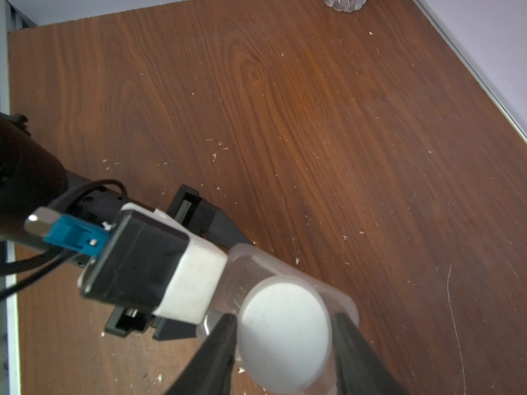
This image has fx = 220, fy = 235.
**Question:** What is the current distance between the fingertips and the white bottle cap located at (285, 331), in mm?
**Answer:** about 7 mm

